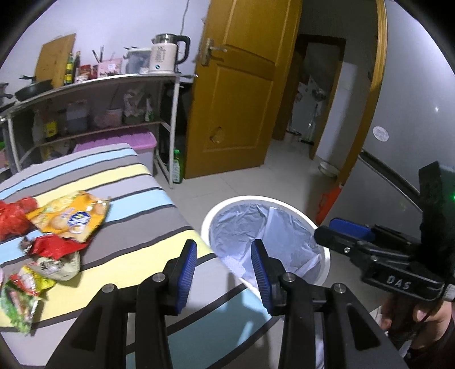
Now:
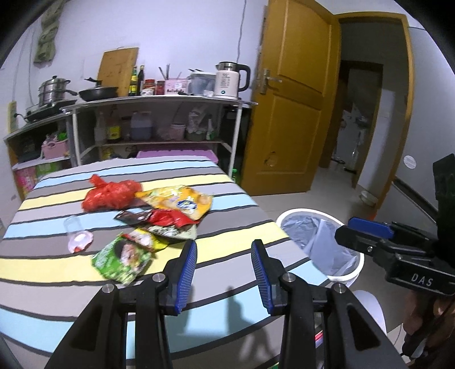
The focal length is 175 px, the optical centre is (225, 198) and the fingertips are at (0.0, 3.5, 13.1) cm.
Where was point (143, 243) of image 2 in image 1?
[27, 285]
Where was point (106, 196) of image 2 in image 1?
[6, 222]
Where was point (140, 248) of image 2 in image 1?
[23, 294]
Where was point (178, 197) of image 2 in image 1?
[72, 209]
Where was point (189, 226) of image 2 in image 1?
[72, 255]
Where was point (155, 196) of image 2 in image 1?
[47, 213]
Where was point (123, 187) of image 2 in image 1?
[18, 209]
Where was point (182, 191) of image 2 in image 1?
[77, 199]
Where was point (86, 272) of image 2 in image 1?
out of view
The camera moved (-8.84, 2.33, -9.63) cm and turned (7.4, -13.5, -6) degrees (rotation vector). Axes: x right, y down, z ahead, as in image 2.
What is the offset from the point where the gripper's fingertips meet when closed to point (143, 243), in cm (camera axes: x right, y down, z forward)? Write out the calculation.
Match in image 1: (27, 285)
Lens distortion: too large to triangulate
Depth by eye ≈ 19.6 cm
Right of the camera ≈ -10.2 cm
Down from the camera ≈ 5.6 cm
From the fingertips = (right, down, depth) − fingertips = (-10.2, 5.6, 19.6) − (0.0, 3.5, 13.1) = (-10.2, 2.1, 6.5) cm
Between the fingers? no
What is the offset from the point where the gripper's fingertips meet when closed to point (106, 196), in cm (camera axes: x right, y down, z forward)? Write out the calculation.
Match in image 1: (6, 222)
Lens distortion: large, but it mostly cancels out here
With the camera's turn undone = (6, 222) rotated by (-7.4, 13.5, 6) degrees = (85, 221)
Parallax in y = 221 − 196 = 25 px
Pixels from centre = 221 − 198 = 23 px
Depth = (focal length × move down − pixels from centre × move ahead) / parallax = (175 × 2.33 − 23 × (-9.63)) / 25 = (407.75 − (-221.49)) / 25 = 629.24 / 25 = 25.2 cm
Right of the camera ≈ -20.7 cm
Down from the camera ≈ -0.4 cm
From the fingertips = (right, down, depth) − fingertips = (-20.7, -0.4, 25.2) − (0.0, 3.5, 13.1) = (-20.7, -3.9, 12.1) cm
Between the fingers? no
